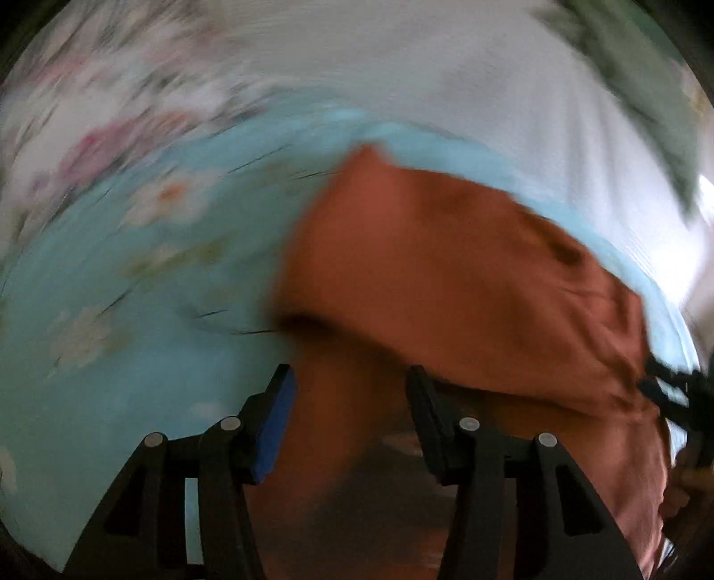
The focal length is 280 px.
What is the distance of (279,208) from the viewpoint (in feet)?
0.681

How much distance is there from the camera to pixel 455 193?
0.260 metres

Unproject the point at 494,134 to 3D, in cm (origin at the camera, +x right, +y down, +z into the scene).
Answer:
(23.2, -27.4, 34.9)

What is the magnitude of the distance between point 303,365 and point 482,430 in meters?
0.096

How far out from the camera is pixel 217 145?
0.826 ft

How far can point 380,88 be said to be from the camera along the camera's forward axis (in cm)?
36.1

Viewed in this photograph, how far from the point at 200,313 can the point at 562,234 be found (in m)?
0.396

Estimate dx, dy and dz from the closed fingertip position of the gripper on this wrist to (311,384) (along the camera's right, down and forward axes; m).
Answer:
(-0.020, 0.007, 0.005)

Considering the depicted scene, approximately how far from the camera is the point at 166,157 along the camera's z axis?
247 mm

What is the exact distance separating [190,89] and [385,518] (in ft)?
1.547

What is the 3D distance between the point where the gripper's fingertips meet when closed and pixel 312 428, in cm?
3.3

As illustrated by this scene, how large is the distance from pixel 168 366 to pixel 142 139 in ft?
1.033

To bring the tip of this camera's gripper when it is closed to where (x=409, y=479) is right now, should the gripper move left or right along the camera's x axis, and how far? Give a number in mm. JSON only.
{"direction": "right", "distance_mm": 27}

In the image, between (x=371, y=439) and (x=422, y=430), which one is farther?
(x=371, y=439)

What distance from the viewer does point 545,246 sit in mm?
265

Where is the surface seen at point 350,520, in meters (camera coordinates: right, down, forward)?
(-0.001, 0.099, 0.097)

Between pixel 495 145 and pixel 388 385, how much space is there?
434mm

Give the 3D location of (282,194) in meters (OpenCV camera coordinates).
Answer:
(-0.059, -0.090, 0.217)

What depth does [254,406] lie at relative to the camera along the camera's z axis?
0.276 ft

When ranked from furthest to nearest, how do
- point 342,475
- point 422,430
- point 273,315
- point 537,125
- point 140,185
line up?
point 537,125, point 140,185, point 273,315, point 342,475, point 422,430

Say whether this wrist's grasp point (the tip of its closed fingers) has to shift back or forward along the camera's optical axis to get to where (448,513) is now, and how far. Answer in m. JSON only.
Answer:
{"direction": "back", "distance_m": 0.030}

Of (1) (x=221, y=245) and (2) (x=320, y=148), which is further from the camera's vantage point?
(2) (x=320, y=148)

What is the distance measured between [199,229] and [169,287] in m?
0.061

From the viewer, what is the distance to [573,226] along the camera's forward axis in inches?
12.57

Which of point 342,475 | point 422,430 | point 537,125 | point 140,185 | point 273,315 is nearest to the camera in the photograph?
point 422,430

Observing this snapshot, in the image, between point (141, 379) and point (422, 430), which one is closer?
point (422, 430)

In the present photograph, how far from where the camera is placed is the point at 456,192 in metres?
0.261
